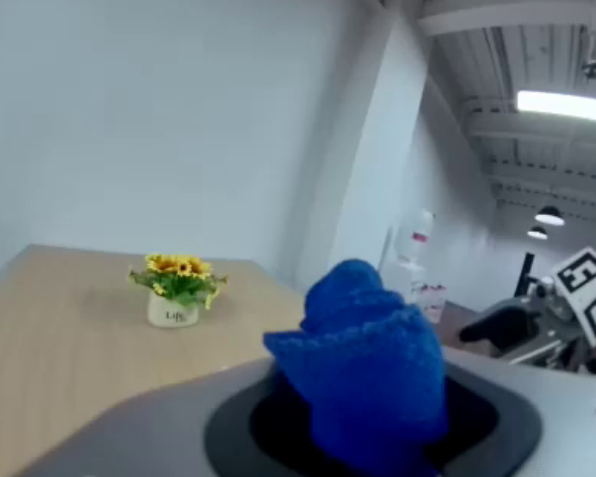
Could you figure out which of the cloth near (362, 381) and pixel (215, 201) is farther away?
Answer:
pixel (215, 201)
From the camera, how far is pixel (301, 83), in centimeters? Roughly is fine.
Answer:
about 111 cm
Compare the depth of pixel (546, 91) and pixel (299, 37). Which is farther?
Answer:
pixel (546, 91)
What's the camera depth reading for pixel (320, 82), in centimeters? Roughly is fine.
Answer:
about 117 cm
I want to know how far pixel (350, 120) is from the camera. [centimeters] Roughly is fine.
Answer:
about 119 cm
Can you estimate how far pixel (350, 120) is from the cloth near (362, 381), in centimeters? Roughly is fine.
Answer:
about 136 cm
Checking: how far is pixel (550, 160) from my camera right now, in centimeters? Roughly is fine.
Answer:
about 194 cm
